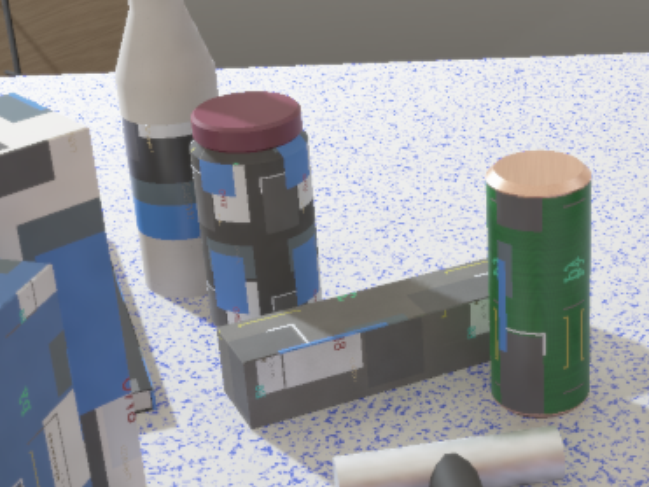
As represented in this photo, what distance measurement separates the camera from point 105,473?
2.347ft

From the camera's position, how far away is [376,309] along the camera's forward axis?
79.6 centimetres

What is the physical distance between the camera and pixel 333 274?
93.1cm

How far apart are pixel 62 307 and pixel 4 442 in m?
0.100

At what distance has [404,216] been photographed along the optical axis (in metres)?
1.002

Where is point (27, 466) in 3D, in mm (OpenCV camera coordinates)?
(-121, 91, 602)

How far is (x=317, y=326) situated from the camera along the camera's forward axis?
78.3 centimetres

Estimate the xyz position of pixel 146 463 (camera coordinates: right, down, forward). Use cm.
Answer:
(-9.1, 11.3, 75.3)

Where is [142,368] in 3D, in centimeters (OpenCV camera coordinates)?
(-10.0, 6.9, 81.3)

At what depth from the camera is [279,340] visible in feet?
2.535

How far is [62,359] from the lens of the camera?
2.038ft

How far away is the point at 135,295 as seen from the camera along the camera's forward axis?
36.41 inches

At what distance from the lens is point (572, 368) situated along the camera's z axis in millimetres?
747
